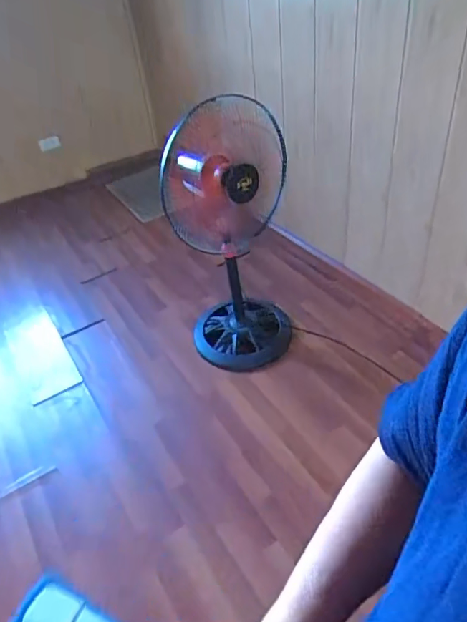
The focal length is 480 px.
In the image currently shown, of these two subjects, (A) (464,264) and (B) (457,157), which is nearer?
(B) (457,157)

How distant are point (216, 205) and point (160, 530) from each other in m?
0.961

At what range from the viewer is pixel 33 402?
1.758m

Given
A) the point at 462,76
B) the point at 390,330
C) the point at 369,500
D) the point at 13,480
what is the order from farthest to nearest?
the point at 390,330
the point at 13,480
the point at 462,76
the point at 369,500

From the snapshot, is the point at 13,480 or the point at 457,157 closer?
the point at 457,157

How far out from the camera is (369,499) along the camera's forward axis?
0.383m

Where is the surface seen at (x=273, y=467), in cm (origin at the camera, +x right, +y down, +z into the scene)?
(12.7, 49.1, 152.0)

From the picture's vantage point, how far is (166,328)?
6.159ft

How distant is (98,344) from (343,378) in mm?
958

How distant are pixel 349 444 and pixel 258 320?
0.581 meters

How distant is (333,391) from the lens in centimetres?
169.1

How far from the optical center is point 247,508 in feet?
4.620

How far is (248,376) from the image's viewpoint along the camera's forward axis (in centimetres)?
176.6

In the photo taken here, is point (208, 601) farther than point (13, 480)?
No

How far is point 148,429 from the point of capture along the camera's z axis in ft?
5.267

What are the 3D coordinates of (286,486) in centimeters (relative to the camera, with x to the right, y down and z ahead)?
(15.9, 53.0, 146.1)

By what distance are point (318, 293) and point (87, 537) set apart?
1.185 meters

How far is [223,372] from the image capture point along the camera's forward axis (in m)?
1.790

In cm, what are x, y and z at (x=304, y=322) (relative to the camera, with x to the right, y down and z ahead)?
(27.2, 4.4, 185.9)

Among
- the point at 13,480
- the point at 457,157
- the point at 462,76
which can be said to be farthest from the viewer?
the point at 13,480

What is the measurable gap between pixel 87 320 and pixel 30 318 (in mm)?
254

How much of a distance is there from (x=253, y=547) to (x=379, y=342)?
0.848 metres

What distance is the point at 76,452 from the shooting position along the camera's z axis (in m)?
1.559
